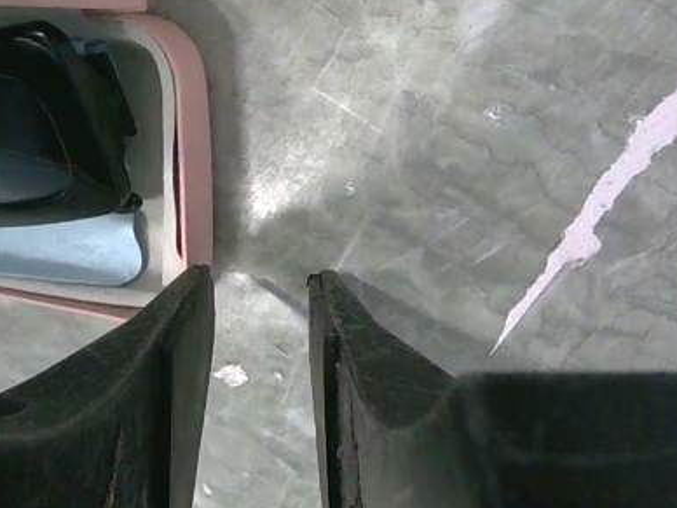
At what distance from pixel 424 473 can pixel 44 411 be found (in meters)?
0.046

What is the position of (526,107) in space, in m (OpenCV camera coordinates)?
(0.035, -0.027, 0.128)

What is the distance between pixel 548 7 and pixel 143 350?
0.090 meters

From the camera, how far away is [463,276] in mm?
143

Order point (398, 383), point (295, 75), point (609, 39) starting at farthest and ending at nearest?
1. point (295, 75)
2. point (609, 39)
3. point (398, 383)

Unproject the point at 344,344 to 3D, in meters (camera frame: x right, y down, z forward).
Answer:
(0.001, 0.013, 0.099)

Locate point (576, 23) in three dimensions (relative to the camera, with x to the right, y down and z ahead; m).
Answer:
(0.042, -0.041, 0.121)

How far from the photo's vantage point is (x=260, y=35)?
141 mm

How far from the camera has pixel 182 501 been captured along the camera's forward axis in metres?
0.112

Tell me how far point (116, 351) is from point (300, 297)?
0.217ft

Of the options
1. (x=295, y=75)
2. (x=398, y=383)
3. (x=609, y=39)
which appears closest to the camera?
(x=398, y=383)

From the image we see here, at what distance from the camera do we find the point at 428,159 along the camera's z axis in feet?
0.451

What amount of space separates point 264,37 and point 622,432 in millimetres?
123

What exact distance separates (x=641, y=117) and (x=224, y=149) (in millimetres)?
84

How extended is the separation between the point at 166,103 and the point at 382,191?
0.048 m

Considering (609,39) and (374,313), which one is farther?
(374,313)

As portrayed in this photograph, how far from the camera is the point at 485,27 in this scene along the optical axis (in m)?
0.126

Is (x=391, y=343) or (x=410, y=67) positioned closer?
(x=391, y=343)

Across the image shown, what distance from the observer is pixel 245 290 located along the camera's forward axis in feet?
0.532

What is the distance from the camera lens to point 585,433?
1.33 inches

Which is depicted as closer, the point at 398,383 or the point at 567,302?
the point at 398,383

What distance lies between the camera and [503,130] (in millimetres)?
131

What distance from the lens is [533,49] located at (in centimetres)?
12.5
